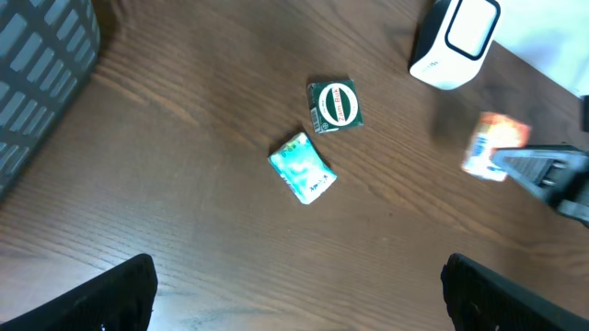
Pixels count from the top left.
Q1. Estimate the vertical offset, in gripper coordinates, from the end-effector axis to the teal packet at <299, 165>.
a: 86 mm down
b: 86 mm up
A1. a

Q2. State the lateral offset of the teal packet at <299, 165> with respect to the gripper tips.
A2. 3 mm to the right

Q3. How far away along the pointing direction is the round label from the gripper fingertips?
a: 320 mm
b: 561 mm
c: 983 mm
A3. a

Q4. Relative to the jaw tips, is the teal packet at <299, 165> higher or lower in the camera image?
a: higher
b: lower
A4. a

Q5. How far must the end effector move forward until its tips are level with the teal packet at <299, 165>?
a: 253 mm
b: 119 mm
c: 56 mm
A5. a

